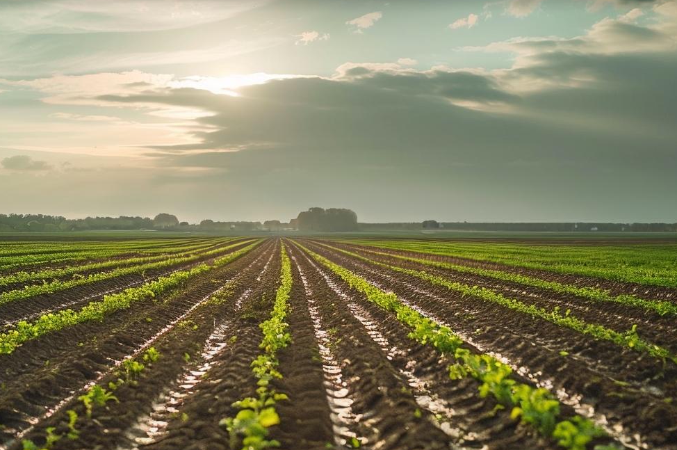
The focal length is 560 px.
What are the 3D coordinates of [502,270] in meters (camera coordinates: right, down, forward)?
(8.96, 2.52, 31.03)

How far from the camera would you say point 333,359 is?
11.5 m

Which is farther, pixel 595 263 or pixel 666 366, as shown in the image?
pixel 595 263

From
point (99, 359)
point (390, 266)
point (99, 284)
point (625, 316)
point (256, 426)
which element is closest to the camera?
point (256, 426)

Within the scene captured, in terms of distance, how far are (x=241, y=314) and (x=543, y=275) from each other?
16877 mm

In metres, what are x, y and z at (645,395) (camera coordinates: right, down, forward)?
(4.53, 2.53, 8.39)

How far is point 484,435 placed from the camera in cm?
707

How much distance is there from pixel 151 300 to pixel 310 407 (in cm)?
1249

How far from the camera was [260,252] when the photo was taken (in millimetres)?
52866

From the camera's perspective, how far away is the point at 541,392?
6648mm

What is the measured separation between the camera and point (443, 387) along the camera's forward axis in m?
9.20

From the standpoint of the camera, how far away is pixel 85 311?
15157 millimetres

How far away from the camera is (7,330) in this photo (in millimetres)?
13825

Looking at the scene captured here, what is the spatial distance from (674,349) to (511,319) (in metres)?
4.15

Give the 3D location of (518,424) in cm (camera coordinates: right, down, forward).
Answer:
(227, 253, 708)

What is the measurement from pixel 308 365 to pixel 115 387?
3472 millimetres

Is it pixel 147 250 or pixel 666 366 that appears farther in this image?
pixel 147 250

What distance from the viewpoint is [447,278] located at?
26.3 metres

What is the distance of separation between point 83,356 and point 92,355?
19 cm

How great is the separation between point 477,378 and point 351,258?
3546cm

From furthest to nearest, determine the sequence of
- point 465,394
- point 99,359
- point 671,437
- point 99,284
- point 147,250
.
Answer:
point 147,250
point 99,284
point 99,359
point 465,394
point 671,437

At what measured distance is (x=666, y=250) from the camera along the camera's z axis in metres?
52.9

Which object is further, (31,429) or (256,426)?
(31,429)
